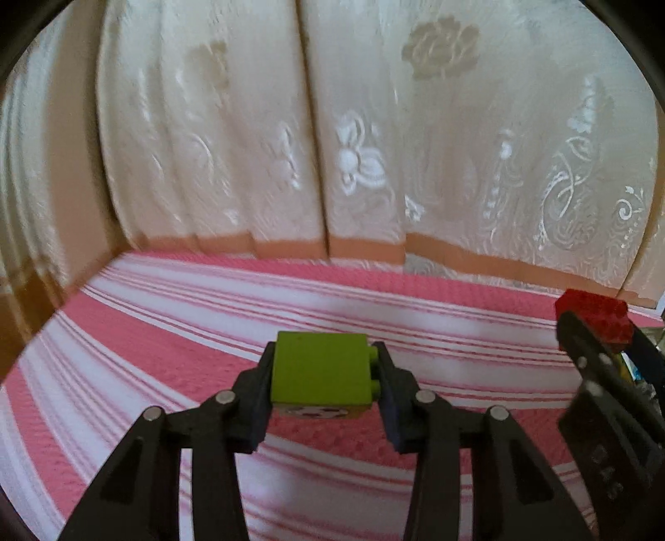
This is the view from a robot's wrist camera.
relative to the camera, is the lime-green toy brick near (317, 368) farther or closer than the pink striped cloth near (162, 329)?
Closer.
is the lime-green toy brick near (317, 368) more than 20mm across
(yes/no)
Yes.
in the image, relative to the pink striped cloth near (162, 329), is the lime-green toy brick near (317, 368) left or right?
Right.
